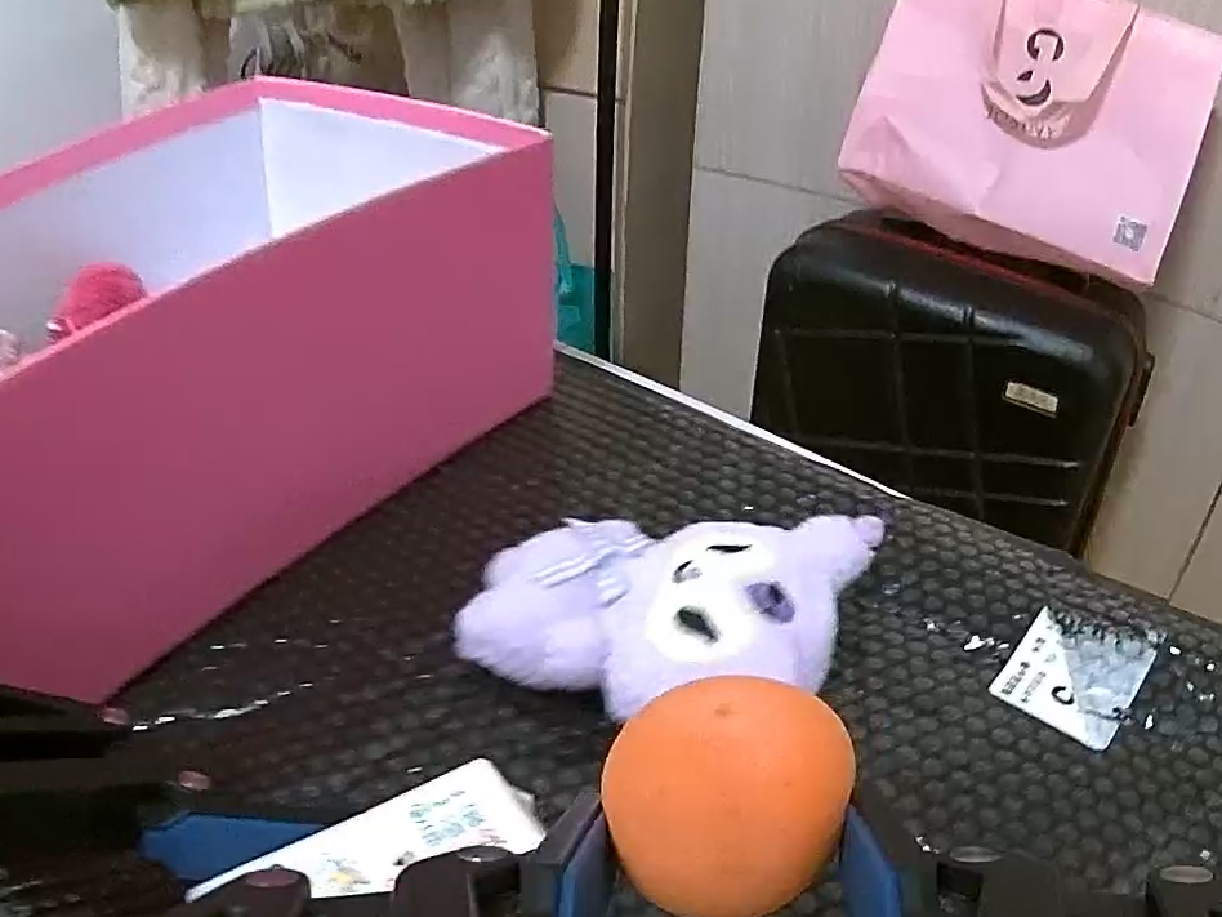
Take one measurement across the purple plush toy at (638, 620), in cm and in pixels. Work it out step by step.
Physical size ≈ 10.6 cm
Endpoints: (455, 624), (835, 616)
Size in pixels = √((835 - 455)² + (624 - 616)²) = 380 px
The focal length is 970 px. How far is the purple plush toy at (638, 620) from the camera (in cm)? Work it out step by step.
Depth = focal length · physical size / size in pixels = 970 · 10.6 / 380 = 27.1 cm
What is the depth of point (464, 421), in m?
0.35
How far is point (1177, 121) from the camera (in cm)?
69.8
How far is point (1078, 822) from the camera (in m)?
0.25
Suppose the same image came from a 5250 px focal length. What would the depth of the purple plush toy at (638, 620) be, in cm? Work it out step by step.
Depth = focal length · physical size / size in pixels = 5250 · 10.6 / 380 = 146.4 cm
